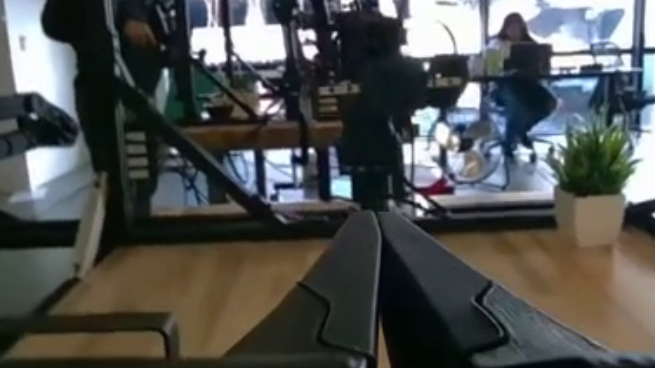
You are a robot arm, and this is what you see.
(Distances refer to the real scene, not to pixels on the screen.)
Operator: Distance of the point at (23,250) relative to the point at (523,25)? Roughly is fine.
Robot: 4453 millimeters
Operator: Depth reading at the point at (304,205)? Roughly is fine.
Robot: 889 millimeters
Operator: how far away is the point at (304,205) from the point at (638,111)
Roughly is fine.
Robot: 4506 millimeters
